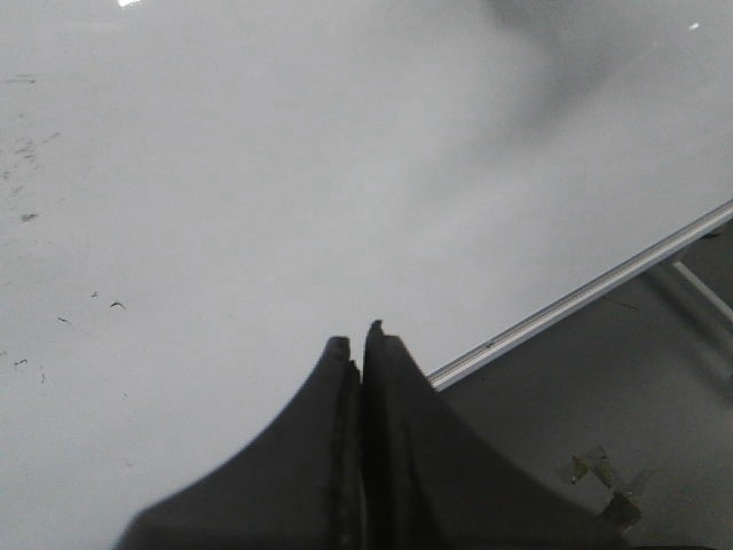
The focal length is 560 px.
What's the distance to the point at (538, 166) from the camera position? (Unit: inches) 15.1 in.
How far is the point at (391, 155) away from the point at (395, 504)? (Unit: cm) 28.1 cm.
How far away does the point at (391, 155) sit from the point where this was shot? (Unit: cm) 34.1 cm.
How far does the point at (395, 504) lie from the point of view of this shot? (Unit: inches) 3.0 in.
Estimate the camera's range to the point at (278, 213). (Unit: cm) 32.4 cm.
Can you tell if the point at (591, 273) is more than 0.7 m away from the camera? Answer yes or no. No.
